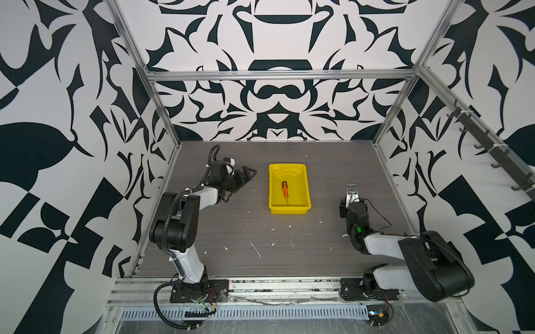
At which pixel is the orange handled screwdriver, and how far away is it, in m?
(284, 183), 1.024 m
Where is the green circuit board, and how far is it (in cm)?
(377, 313), 72.0 cm
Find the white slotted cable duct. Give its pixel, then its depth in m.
(137, 312), 0.716 m
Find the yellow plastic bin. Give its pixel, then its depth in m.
(295, 175), 1.081 m
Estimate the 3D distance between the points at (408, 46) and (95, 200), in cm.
130.7
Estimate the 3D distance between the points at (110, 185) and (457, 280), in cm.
103.3
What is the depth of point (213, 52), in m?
0.89
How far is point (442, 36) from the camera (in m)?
0.82
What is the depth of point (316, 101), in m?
1.09
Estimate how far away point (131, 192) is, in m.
0.88
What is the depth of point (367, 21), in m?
0.81
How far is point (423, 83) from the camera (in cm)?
87.3
